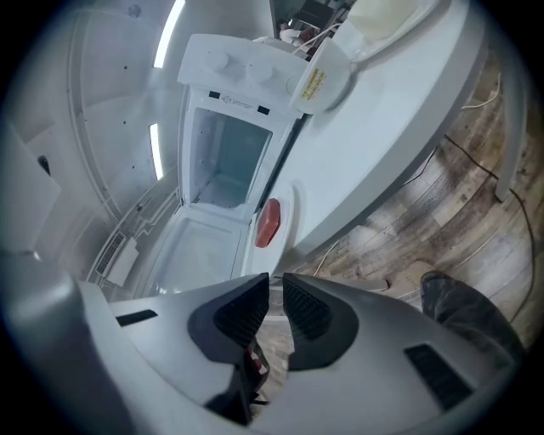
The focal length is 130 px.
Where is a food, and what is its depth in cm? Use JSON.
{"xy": [267, 223], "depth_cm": 16.4}
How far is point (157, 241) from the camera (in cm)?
25.8
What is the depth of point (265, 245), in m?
0.190
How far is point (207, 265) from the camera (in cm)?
29.4
